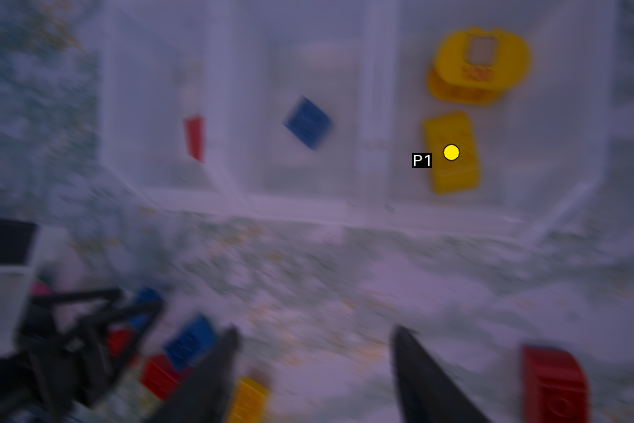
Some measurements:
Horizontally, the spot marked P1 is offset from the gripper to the right.
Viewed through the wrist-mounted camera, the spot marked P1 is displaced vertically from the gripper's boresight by four centimetres up.
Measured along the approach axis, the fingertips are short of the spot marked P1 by thirteen centimetres.
